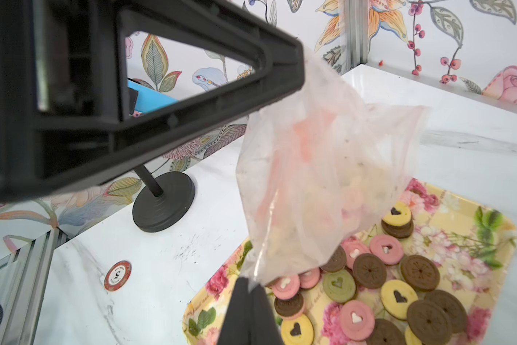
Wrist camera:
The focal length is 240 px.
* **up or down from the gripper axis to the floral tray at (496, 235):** down
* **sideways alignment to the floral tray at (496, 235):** right by 9.6 in
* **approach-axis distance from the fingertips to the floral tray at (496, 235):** 4.8 in
